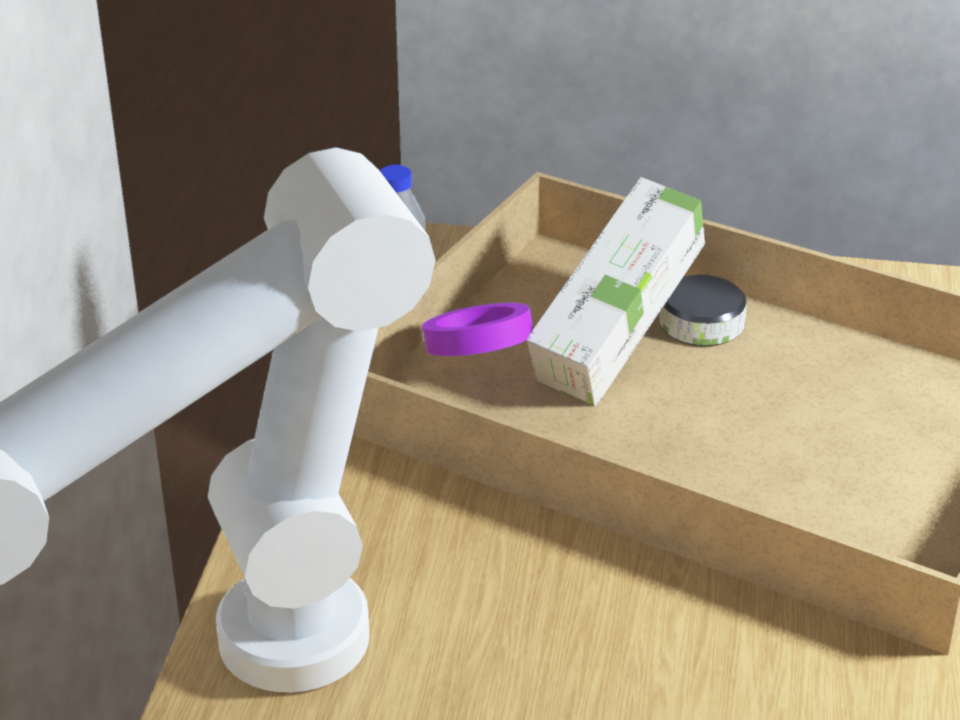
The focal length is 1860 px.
distance from camera to the surface at (261,607)? No need to be exact. Answer in a sentence. -> The surface at (261,607) sits 1.4 m from the camera.
i need the depth for the box at pixel (617,291)
No need to be exact. Answer in a sentence. -> The picture puts the box at pixel (617,291) at a depth of 1.7 m.
How far away does the can at pixel (704,311) sit from the point where this was shot? No need to be exact. Answer in a sentence. -> The picture puts the can at pixel (704,311) at a depth of 1.8 m.
